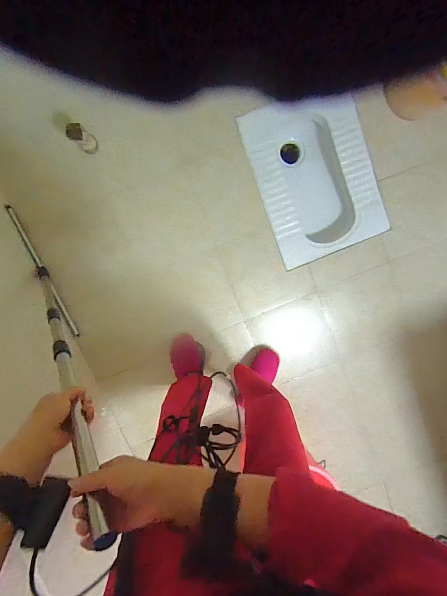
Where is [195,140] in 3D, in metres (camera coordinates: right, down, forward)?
(-0.090, -0.508, 0.994)

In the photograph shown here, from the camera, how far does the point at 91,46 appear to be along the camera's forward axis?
86.7 cm

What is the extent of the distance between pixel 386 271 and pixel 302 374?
1.623 ft

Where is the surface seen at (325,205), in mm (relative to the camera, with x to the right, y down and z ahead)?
(399, -362, 1201)

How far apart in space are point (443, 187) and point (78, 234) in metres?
1.313

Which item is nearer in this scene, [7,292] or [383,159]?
[7,292]

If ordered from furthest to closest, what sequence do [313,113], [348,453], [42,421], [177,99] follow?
[348,453] > [313,113] > [177,99] > [42,421]

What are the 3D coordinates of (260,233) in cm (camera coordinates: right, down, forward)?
(13.0, -22.6, 107.7)

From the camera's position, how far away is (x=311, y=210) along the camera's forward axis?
1.236m

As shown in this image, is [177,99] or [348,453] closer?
[177,99]

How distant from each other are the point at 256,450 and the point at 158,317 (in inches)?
26.95

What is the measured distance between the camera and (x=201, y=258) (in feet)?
3.685

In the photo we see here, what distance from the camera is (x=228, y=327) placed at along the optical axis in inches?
45.33

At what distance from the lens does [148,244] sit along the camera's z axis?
1.132m

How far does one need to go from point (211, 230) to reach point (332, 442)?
37.68 inches

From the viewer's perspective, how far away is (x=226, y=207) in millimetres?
1050

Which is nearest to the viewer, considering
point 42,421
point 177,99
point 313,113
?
point 42,421

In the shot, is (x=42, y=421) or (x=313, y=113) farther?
(x=313, y=113)

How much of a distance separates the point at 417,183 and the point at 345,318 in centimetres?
57.5

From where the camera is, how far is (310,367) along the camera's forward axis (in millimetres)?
1202

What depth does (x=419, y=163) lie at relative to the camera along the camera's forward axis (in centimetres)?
110.4

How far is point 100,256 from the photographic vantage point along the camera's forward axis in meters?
1.120

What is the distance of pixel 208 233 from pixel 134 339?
1.652 ft
